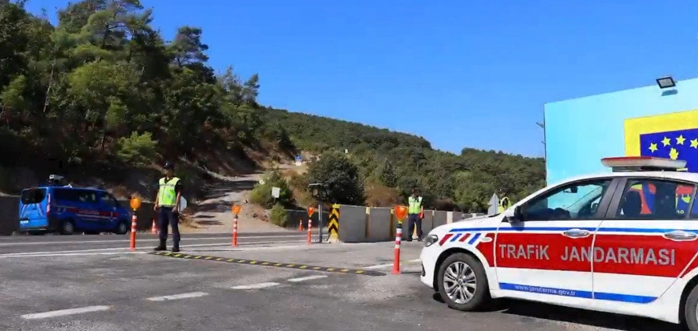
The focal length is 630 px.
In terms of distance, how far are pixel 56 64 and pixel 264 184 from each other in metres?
15.2

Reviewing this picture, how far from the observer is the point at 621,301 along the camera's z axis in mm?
5752

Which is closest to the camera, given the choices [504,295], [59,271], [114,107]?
[504,295]

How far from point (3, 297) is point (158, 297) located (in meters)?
1.61

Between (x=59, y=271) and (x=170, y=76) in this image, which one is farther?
(x=170, y=76)

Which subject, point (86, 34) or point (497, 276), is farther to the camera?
point (86, 34)

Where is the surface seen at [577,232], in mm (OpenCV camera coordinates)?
(2197, 640, 6067)

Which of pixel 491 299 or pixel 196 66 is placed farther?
pixel 196 66

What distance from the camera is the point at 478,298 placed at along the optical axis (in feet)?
22.1

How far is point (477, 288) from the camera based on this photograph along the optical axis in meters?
6.76

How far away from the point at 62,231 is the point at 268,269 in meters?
15.2

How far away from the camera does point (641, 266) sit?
564cm

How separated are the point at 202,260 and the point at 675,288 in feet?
26.5

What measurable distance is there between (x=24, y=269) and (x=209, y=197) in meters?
37.9

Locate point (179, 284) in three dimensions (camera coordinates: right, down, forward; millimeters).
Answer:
(-2221, 1556, 8274)

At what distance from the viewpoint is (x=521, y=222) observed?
6.54 metres

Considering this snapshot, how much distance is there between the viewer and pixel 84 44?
44.0 metres

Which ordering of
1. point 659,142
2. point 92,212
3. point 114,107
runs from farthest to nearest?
point 114,107 > point 92,212 > point 659,142

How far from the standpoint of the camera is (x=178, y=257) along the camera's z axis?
11.8 metres

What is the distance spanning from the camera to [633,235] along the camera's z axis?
572 centimetres

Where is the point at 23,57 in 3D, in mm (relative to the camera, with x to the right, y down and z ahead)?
(-15987, -5303, 31119)

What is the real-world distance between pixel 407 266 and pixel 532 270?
18.3ft

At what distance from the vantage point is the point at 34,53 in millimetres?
36033
